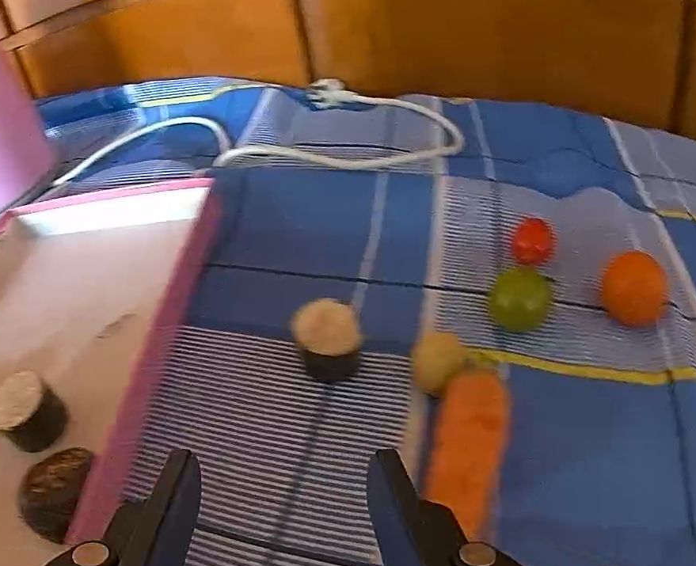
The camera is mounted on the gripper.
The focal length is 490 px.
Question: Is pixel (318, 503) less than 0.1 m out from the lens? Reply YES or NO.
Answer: NO

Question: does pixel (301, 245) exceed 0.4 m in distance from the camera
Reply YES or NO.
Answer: NO

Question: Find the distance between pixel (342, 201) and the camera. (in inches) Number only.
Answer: 12.6

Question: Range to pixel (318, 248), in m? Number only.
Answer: 0.299

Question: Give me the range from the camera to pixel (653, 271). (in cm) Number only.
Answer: 21.9

